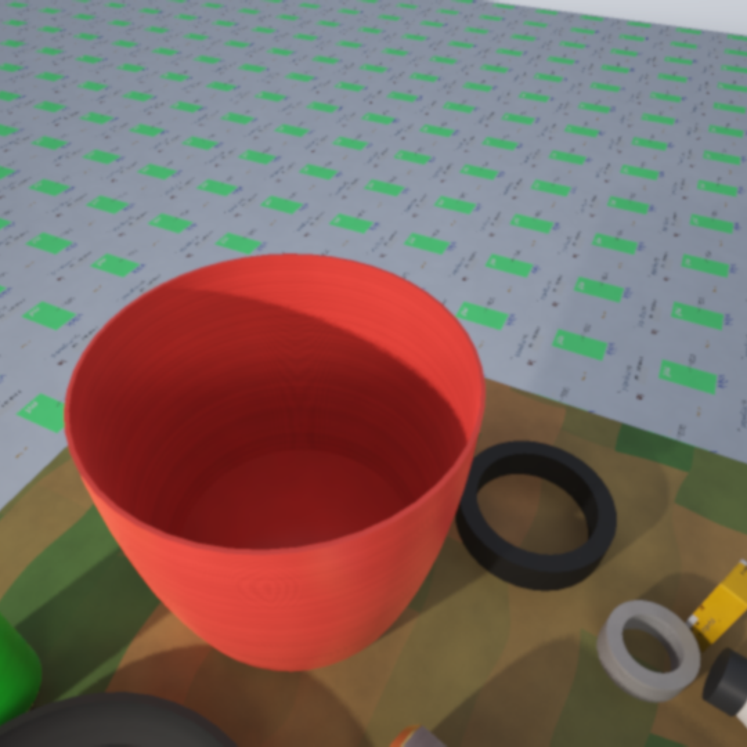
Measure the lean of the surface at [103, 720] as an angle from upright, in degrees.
40 degrees
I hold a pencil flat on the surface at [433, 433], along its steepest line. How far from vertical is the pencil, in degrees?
6 degrees
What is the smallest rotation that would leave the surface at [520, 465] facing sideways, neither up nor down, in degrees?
0 degrees
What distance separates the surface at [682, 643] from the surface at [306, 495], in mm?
236 mm
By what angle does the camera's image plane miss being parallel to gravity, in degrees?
45 degrees
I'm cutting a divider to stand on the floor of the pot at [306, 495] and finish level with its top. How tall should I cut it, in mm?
156 mm
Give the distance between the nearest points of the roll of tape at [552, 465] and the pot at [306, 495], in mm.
22 mm
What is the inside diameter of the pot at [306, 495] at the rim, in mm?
186 mm
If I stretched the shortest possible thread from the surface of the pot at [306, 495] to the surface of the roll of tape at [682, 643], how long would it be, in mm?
102 mm
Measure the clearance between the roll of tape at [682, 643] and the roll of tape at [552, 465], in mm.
26 mm
